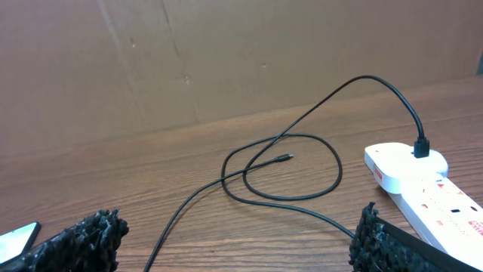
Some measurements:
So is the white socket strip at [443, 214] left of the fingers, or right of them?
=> Right, I think.
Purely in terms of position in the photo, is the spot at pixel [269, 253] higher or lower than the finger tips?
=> The spot at pixel [269, 253] is lower in the photo.
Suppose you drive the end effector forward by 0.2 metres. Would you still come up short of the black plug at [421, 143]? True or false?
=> false
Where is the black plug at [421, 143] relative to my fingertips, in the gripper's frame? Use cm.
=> In the tool frame, the offset from the fingertips to the black plug at [421, 143] is 20.0 centimetres to the right, 4.9 centimetres down and 16.9 centimetres forward.
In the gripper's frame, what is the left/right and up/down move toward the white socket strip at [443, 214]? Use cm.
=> It's 20.3 centimetres to the right and 10.2 centimetres down in the gripper's frame.
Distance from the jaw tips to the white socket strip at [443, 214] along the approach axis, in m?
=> 0.118 metres.
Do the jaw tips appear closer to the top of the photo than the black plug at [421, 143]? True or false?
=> False.
